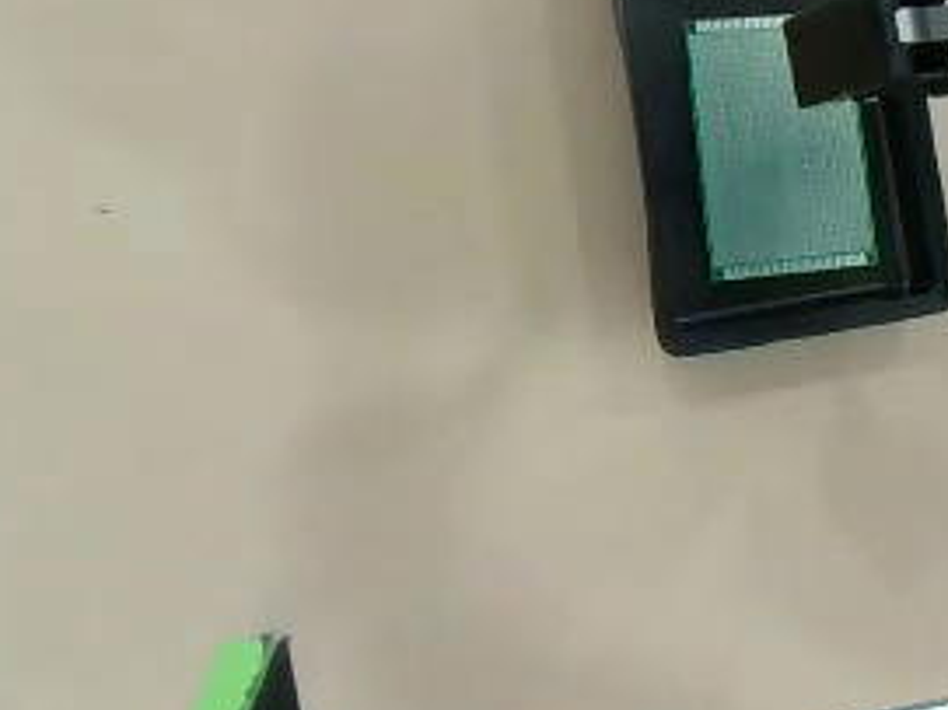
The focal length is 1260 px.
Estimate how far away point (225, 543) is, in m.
0.53
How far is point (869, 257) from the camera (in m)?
0.58
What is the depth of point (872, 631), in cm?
57.6
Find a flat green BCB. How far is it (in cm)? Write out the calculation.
Location: (781, 148)
Edge pixels: (768, 20), (795, 274)
Size in pixels = sqrt((795 - 768)^2 + (274 - 20)^2) = 255 px
Physical size: about 11.8 cm
Distance from the camera = focal length * physical size / size in pixels = 1260 * 11.8 / 255 = 58.3 cm
